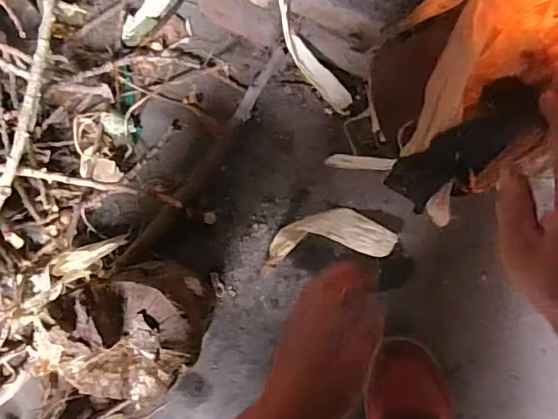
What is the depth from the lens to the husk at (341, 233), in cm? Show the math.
Edge pixels: (269, 245), (398, 236)
Physical size across the line of sight ≈ 15.8 cm
Apparent size = √((398 - 269)² + (245 - 236)²) = 129 px
Focal length ≈ 510 px
Depth = focal length × physical size / apparent size = 510 × 15.8 / 129 = 62.5 cm
